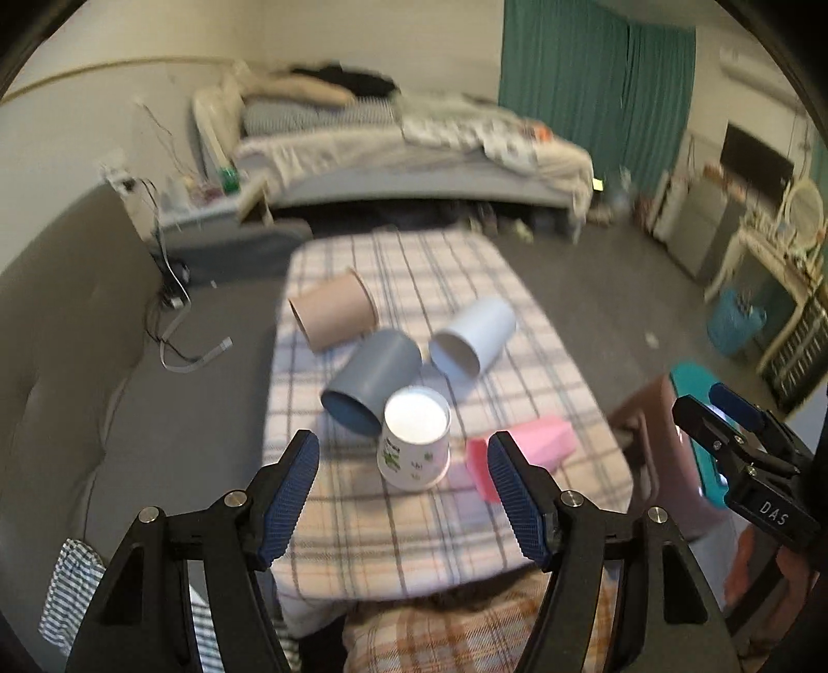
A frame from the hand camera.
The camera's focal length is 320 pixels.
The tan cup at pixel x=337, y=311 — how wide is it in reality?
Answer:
3.5 in.
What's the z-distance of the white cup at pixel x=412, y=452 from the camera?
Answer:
9.5 in.
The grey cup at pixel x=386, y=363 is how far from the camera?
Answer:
12.2 in.
